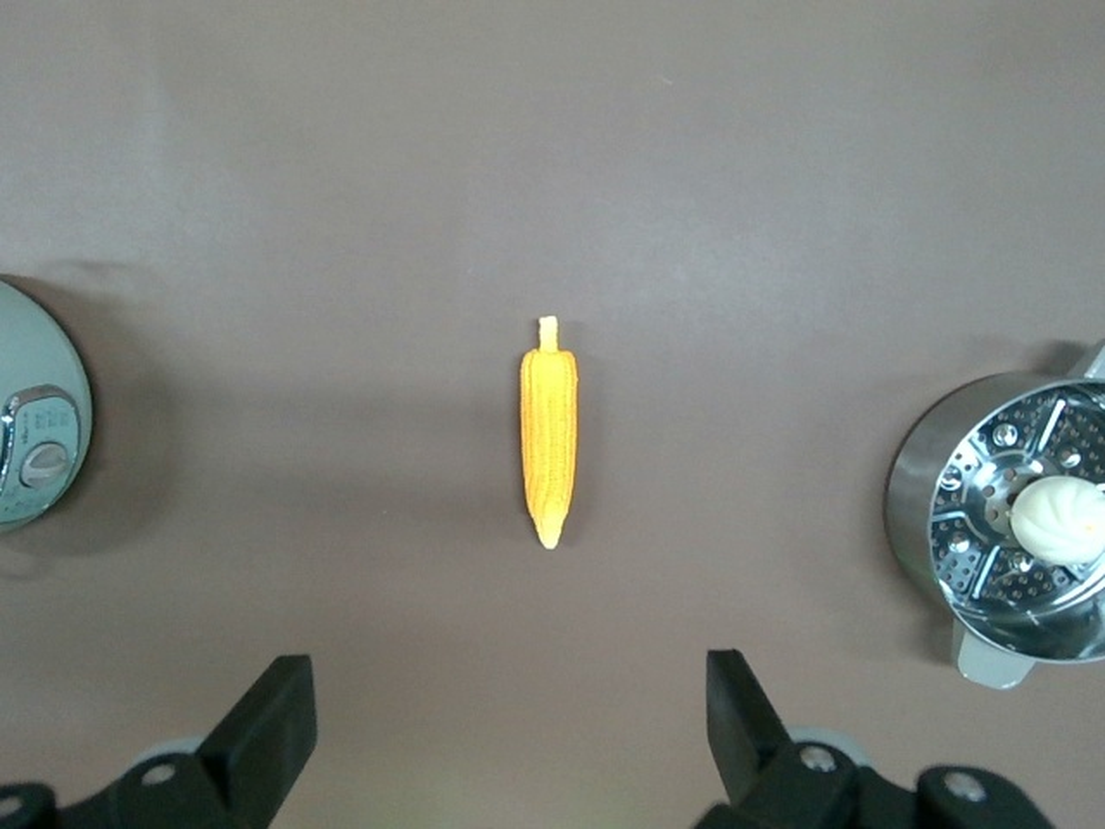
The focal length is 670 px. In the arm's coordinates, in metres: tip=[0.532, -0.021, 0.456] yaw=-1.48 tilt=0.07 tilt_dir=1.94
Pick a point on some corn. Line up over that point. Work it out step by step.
Corn: pixel (548, 430)
Spot straight below the gripper: (570, 419)
Offset right in the picture ≈ -0.019 m
Offset up in the picture ≈ -0.008 m
Picture right, in the arm's axes = (cos(yaw), sin(yaw)) = (cos(-1.48), sin(-1.48)) = (0.091, -0.996)
Picture up, in the arm's axes = (-sin(yaw), cos(yaw)) = (0.996, 0.091)
Move = offset right * picture right + offset up * picture up = -0.019 * (0.091, -0.996) + (-0.008) * (0.996, 0.091) = (-0.010, 0.018) m
Goal = tip + move = (0.532, -0.021) + (-0.010, 0.018) = (0.522, -0.003) m
Length of the move = sqrt((-0.010)^2 + 0.018^2) = 0.021 m
Lined up to begin with (within 0.02 m)? 0.021 >= 0.02, so no
